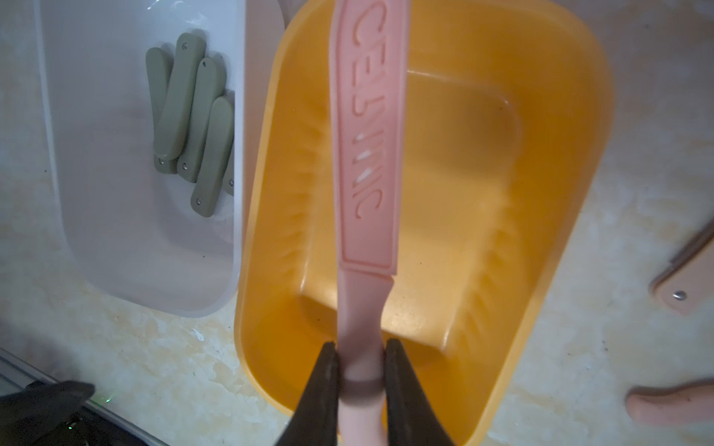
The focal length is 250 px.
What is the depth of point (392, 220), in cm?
7.8
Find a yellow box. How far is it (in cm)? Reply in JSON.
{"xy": [602, 116], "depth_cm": 11.0}
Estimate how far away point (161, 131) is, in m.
0.217
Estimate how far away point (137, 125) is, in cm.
23.4
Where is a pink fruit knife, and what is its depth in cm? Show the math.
Location: (366, 154)
Edge pixels: (335, 221), (398, 223)
Size in the image = √((398 − 335)² + (223 − 221)²) = 63 px
Physical size ≈ 2.0 cm
Depth = focal length × physical size ÷ size in the image = 250 × 2.0 ÷ 63 = 7.9 cm
